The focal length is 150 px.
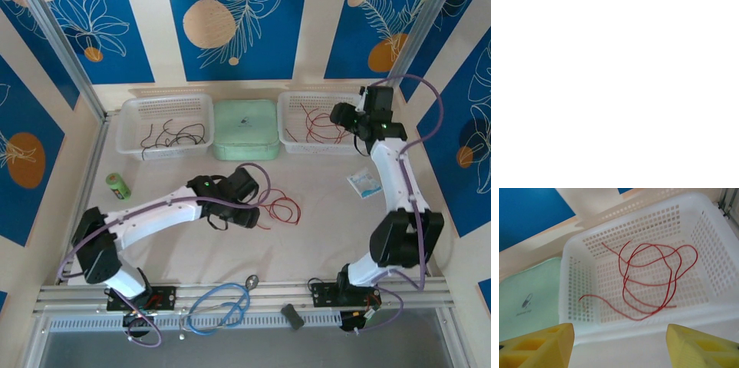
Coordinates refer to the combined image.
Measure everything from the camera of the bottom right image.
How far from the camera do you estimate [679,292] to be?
1.102ft

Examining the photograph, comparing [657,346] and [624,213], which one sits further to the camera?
[624,213]

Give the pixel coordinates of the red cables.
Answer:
(649, 282)

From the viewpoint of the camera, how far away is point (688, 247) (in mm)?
362

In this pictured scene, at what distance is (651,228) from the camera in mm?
372

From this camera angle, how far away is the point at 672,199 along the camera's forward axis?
0.325 meters

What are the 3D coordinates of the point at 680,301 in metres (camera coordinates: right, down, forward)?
(0.140, 0.053, 0.328)

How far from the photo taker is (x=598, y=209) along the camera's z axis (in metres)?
0.382

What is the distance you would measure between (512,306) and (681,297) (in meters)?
0.431

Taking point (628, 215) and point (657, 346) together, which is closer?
point (657, 346)

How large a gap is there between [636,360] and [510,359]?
1.012 ft

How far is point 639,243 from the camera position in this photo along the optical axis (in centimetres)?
40.5

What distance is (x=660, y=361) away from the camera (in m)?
0.302

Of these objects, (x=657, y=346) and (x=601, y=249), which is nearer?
(x=657, y=346)

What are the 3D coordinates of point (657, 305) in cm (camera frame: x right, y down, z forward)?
(9.0, 6.4, 34.2)

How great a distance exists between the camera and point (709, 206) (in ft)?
0.933

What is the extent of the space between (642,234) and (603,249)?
4.49 inches

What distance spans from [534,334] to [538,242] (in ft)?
1.440
